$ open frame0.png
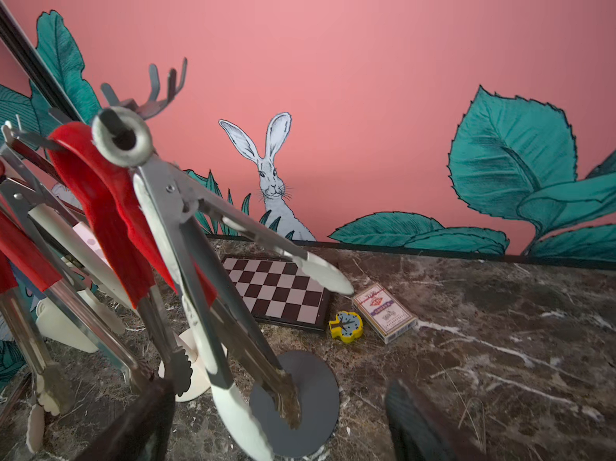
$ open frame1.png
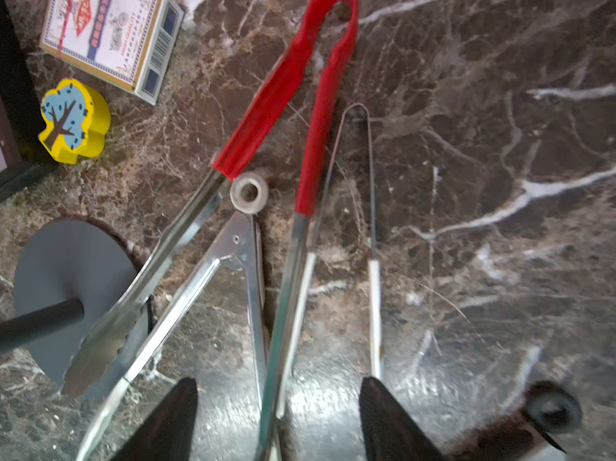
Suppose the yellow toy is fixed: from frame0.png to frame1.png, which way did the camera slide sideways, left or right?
right
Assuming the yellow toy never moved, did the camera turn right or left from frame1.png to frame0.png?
left
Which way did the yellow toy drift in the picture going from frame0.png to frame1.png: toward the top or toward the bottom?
toward the top
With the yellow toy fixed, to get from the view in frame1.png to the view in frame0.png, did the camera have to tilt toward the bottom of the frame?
no
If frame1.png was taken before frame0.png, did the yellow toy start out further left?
yes
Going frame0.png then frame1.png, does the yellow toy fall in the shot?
no
